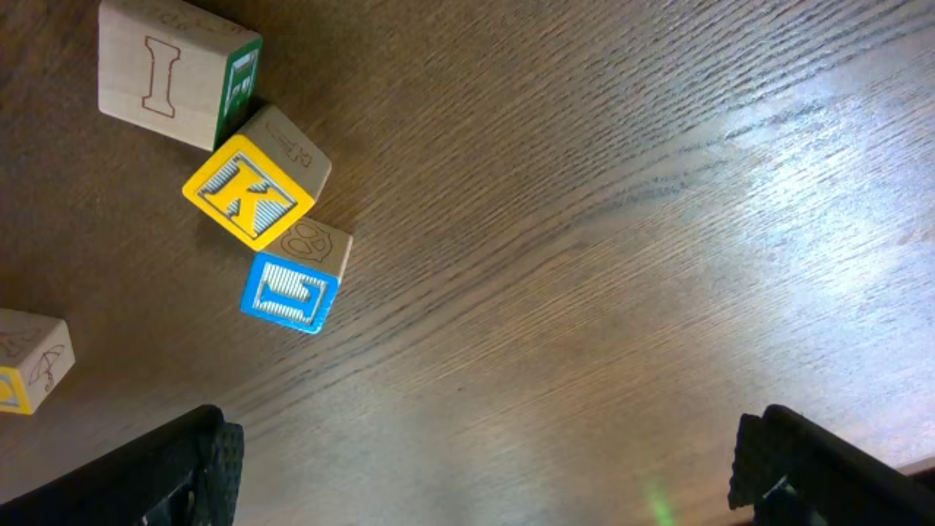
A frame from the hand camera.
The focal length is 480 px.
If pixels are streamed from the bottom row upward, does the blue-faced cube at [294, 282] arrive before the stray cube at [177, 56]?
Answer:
yes
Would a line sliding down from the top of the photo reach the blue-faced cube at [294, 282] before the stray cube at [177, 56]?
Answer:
no
